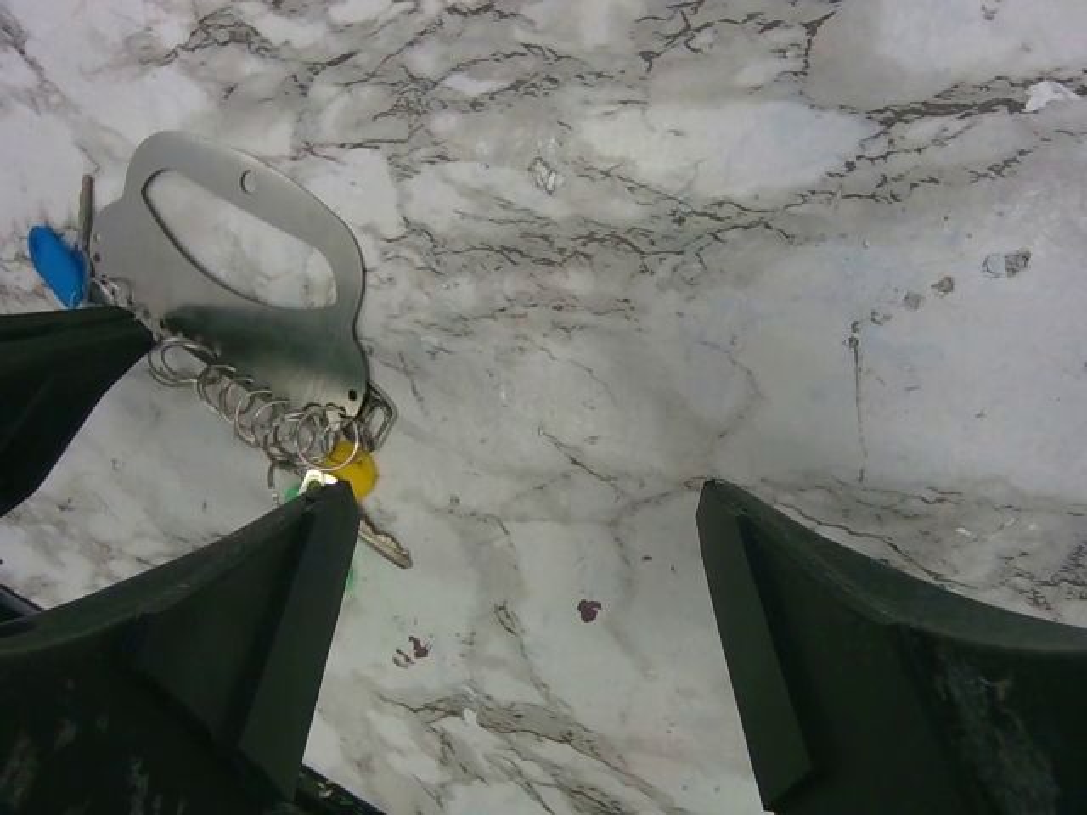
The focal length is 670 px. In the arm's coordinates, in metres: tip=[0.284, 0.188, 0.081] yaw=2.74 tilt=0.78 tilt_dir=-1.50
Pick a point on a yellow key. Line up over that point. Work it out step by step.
Yellow key: at (360, 467)
Where the gripper would land: (619, 436)
Error right in the picture ≈ -0.100 m
Error up in the picture ≈ -0.020 m
Picture right, in the arm's axes = (cos(yaw), sin(yaw)) = (cos(2.74), sin(2.74)) = (-0.920, 0.391)
Picture up, in the arm's axes = (-sin(yaw), cos(yaw)) = (-0.391, -0.920)
Move = error right × picture right + error up × picture up = -0.100 × (-0.920, 0.391) + (-0.020) × (-0.391, -0.920) = (0.100, -0.021) m
New position = tip + move = (0.284, 0.188) + (0.100, -0.021) = (0.384, 0.167) m
Length of the move = √(0.100² + (-0.021)²) = 0.102 m
Lined up before the move (within 0.02 m)? 0.102 ≥ 0.02, so no
